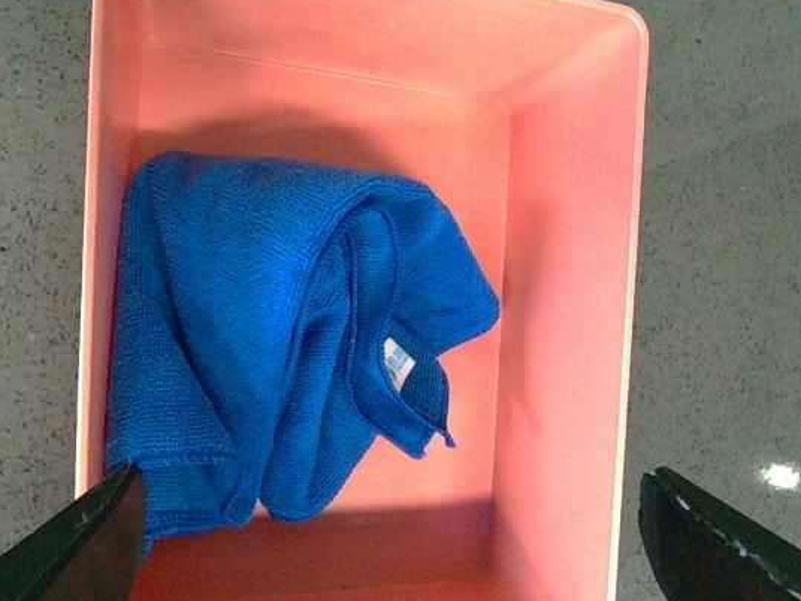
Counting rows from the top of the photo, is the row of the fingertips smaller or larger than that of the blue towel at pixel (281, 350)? Larger
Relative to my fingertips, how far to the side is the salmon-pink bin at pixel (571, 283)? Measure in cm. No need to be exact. 11 cm right
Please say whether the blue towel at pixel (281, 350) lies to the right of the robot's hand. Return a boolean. False
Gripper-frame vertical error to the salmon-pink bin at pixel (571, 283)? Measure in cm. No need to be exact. 5 cm down
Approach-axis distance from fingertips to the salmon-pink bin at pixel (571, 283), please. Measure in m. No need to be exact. 0.20 m
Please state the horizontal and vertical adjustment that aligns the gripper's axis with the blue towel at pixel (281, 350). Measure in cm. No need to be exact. 3 cm left, 6 cm down
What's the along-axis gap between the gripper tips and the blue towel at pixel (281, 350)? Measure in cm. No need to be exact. 15 cm
